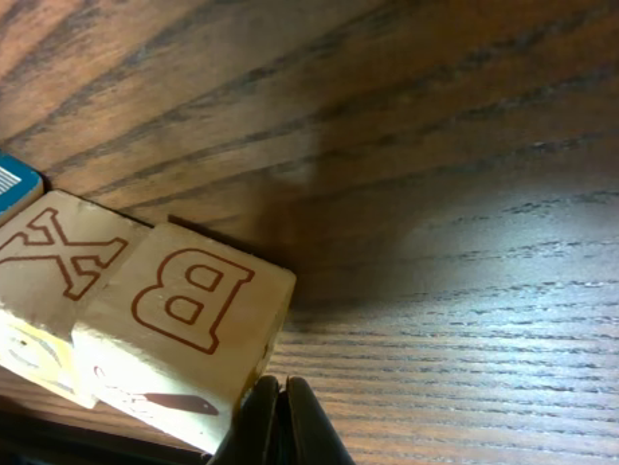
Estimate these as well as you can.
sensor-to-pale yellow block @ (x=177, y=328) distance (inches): 3.0
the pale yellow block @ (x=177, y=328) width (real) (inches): 1.2
